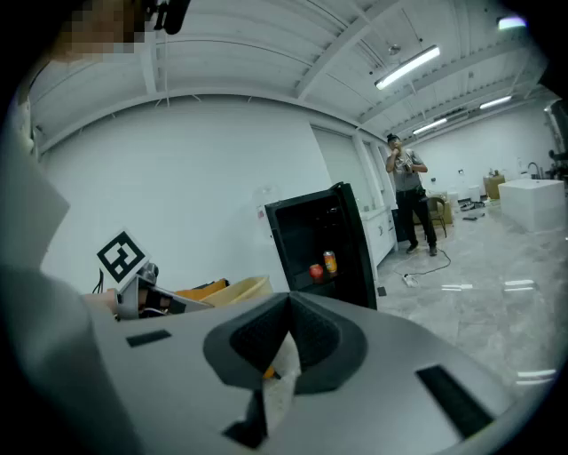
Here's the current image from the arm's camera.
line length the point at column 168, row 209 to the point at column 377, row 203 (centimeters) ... 371.6
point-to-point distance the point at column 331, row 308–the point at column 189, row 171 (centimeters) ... 147.5
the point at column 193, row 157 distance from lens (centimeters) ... 108.0
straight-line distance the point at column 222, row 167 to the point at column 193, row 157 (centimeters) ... 30.7
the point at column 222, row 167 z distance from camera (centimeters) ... 120.7
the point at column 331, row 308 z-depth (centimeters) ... 7.6
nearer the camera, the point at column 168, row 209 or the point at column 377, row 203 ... point at column 168, row 209
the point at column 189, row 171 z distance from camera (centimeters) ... 105.3
